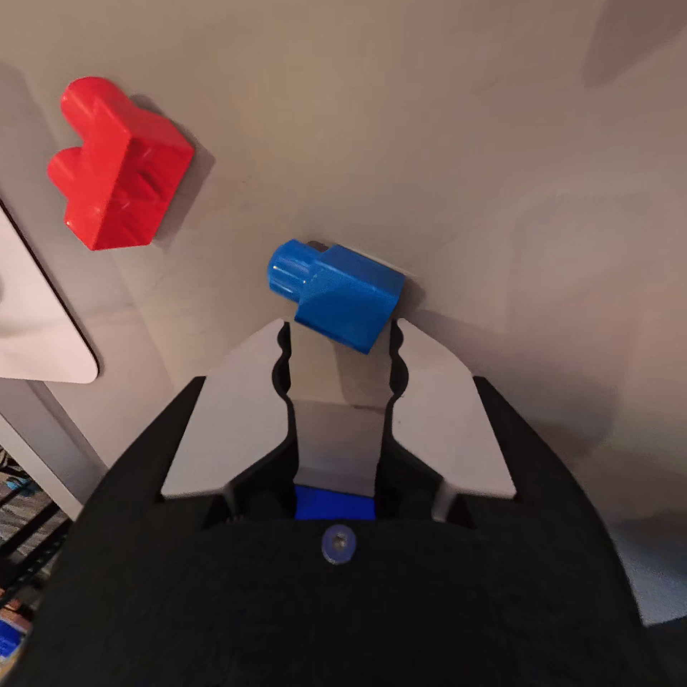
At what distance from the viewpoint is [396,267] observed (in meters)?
0.140

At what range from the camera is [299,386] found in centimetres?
19.4

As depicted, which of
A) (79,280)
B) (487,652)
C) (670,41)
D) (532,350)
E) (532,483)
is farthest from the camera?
(79,280)

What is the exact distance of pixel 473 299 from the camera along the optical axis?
138mm

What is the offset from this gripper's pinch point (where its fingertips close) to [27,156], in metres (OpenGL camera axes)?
(-0.174, 0.094, -0.016)

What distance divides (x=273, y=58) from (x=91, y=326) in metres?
0.216

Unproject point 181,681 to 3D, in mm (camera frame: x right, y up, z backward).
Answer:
(-20, -42, -36)

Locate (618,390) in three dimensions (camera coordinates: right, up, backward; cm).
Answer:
(13.5, -2.3, -14.1)

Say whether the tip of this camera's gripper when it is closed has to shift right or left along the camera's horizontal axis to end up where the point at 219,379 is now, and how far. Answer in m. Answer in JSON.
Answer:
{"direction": "left", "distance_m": 0.038}

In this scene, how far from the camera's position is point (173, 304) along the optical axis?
7.32 inches

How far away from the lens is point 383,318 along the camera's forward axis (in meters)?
0.121

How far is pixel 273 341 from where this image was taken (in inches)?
4.26

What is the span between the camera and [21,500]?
8.992 feet

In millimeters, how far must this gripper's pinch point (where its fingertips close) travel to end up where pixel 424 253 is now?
51

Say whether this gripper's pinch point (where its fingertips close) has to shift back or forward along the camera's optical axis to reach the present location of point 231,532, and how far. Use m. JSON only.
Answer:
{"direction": "back", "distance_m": 0.093}

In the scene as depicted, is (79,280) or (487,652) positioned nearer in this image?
(487,652)

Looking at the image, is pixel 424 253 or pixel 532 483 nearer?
pixel 532 483

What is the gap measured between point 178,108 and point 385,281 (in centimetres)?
12.1

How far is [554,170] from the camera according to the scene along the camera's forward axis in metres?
0.108

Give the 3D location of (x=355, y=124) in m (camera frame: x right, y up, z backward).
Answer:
(0.005, 0.088, -0.116)

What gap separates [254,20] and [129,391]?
0.259 metres

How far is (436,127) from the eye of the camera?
0.110 metres

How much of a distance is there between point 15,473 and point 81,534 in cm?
340.9

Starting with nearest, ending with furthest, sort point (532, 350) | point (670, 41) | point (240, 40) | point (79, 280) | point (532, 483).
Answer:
point (532, 483) < point (670, 41) < point (240, 40) < point (532, 350) < point (79, 280)

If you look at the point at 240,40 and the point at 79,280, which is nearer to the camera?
the point at 240,40

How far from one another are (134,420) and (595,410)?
34.5 centimetres

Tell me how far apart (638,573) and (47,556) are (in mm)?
1193
